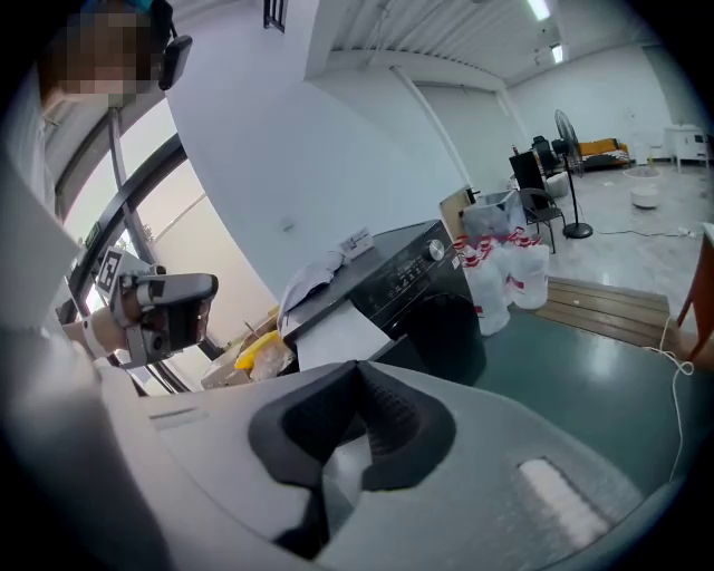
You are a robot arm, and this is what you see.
Depth estimate for the spot at [508, 224], please. Answer: approx. 1161 millimetres
Does the machine at [413, 291] fall at a range of less than 580 millimetres from the camera? Answer: yes
What's the range from the camera to the spot at [276, 219]? Answer: approx. 1090 millimetres
Checking: how far is the spot at [287, 342] from my camera right now? Answer: approx. 393 millimetres
